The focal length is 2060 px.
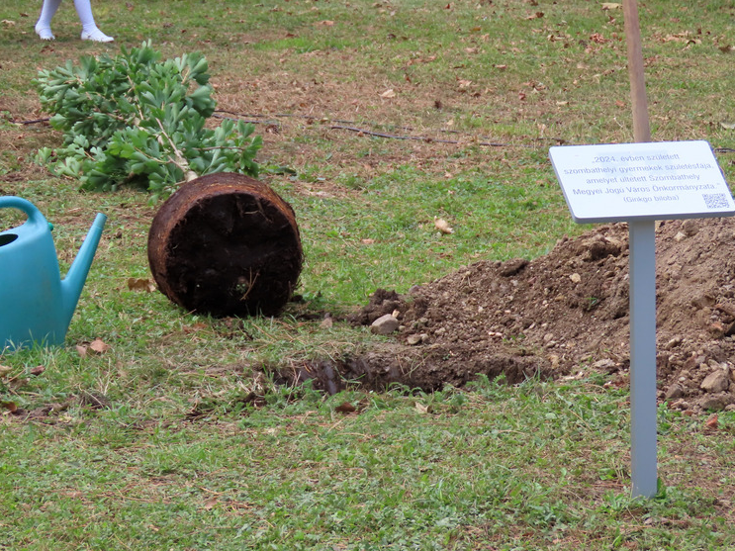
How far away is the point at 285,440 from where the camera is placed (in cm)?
670

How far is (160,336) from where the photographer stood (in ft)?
27.8

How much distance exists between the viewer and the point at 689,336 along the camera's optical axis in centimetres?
770

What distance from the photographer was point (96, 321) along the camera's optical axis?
28.7 ft

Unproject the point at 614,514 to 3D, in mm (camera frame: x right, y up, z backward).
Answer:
(677, -656, -5650)

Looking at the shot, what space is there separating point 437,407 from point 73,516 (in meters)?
1.93

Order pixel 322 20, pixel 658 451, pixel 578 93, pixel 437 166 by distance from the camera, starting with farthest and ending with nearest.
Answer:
pixel 322 20
pixel 578 93
pixel 437 166
pixel 658 451

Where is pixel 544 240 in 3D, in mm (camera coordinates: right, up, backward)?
(944, 185, -11005)

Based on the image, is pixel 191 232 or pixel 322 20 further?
pixel 322 20

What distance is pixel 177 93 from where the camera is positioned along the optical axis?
12.1 meters

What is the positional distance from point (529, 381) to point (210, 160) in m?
4.46

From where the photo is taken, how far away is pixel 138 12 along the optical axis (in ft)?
81.2

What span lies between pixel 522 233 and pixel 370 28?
1169 centimetres

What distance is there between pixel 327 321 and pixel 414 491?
291 cm

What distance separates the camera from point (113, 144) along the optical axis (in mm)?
11575

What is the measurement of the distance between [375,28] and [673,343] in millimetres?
15301

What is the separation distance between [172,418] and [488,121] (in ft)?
30.5

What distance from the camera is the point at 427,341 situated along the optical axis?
8.51 meters

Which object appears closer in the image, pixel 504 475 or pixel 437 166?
pixel 504 475

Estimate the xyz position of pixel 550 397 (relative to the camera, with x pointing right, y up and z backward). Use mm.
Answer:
(640, -426, -7220)

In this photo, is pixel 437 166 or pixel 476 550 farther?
pixel 437 166

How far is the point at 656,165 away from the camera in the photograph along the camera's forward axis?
18.3 feet

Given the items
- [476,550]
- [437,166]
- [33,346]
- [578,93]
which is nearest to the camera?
[476,550]
